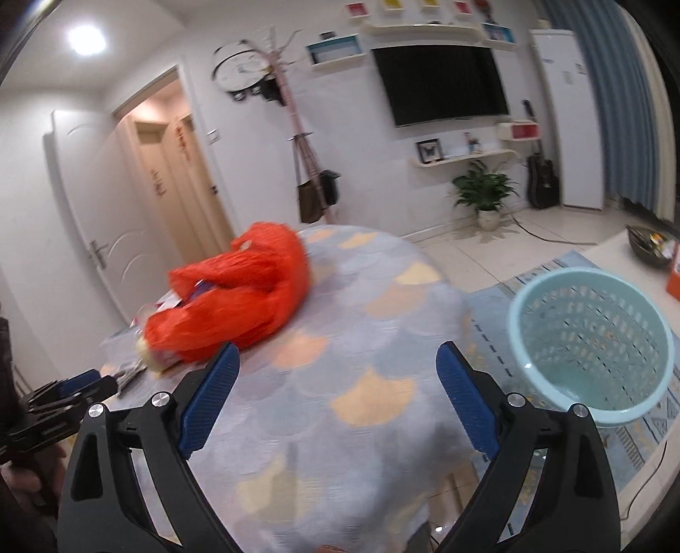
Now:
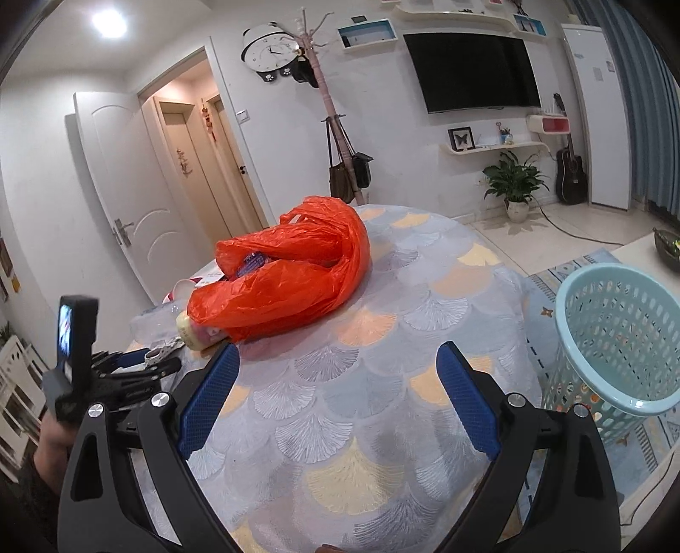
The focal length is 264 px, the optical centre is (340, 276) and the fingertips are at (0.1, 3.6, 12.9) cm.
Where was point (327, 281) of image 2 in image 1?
[263, 306]
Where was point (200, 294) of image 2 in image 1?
[155, 319]
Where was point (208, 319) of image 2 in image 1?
[159, 343]
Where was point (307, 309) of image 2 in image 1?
[245, 334]
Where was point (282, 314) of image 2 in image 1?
[222, 338]
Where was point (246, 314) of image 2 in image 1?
[188, 339]
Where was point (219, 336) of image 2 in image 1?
[174, 358]
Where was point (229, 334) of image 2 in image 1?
[183, 357]
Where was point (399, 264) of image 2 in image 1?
[339, 286]
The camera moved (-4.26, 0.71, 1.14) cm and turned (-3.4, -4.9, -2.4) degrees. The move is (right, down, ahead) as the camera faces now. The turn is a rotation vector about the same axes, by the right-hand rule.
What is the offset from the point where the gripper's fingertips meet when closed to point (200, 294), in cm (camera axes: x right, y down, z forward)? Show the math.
In image 1: (155, 319)
Lens distortion: too large to triangulate
Depth ≈ 24.9 cm
Right of the camera ≈ -14.8 cm
Down from the camera ≈ 1.9 cm
Offset = (right, down, depth) − fingertips = (-14.8, 1.9, 24.9) − (0.1, 3.6, 12.9) = (-14.9, -1.7, 12.0) cm
Between the fingers? no
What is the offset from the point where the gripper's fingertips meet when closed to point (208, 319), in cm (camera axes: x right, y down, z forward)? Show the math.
In image 1: (159, 343)
Lens distortion: too large to triangulate
Depth ≈ 22.4 cm
Right of the camera ≈ -12.5 cm
Down from the camera ≈ 4.0 cm
Offset = (right, down, depth) − fingertips = (-12.5, 4.0, 22.4) − (0.1, 3.6, 12.9) = (-12.6, 0.4, 9.5) cm
Between the fingers? no
